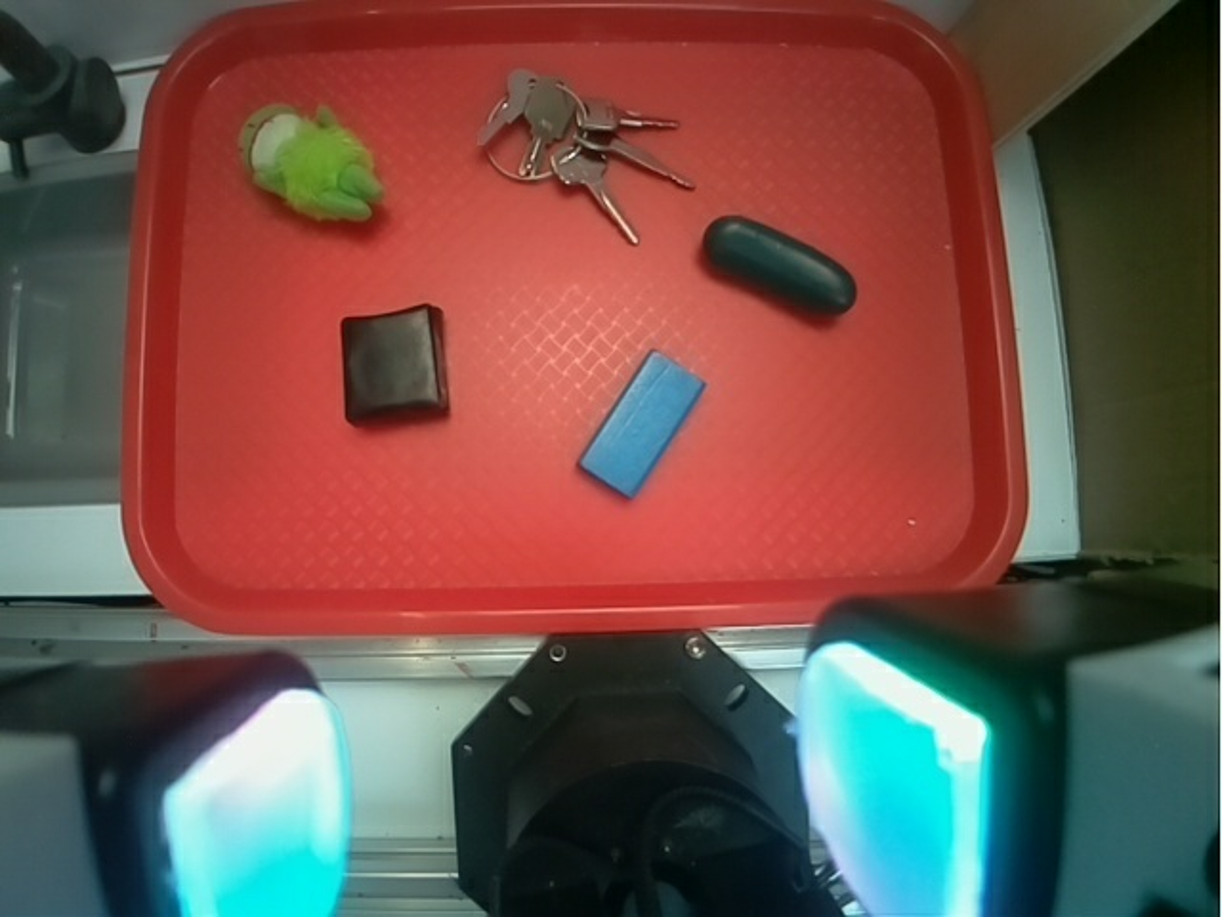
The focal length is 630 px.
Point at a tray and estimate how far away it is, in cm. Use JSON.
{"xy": [846, 457], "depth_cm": 29.7}
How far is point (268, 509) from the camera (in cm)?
28.8
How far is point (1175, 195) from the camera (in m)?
0.234
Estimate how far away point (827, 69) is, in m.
0.310
